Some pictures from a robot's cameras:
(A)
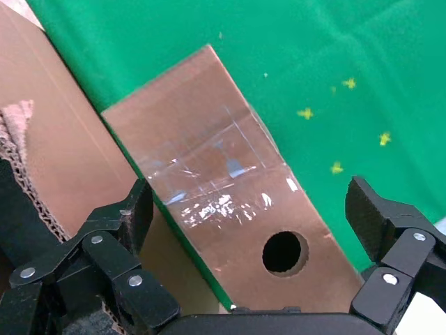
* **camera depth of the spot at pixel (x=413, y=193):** 40.3 cm
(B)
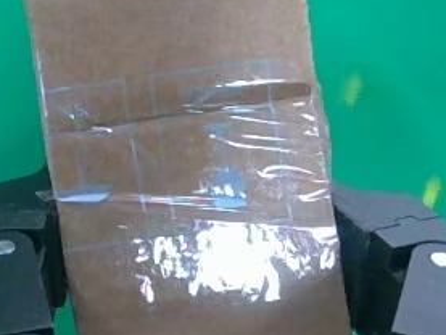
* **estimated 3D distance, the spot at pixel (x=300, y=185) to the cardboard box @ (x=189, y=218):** 2.2 cm
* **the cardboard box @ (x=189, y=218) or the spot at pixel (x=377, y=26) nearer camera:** The cardboard box @ (x=189, y=218)
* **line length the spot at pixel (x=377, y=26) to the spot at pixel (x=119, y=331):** 37.7 cm
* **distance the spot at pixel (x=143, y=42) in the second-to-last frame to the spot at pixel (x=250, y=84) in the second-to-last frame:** 13.3 cm
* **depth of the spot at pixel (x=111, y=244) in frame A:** 10.4 cm
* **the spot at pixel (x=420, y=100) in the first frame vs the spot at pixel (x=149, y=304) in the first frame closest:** The spot at pixel (x=149, y=304) in the first frame
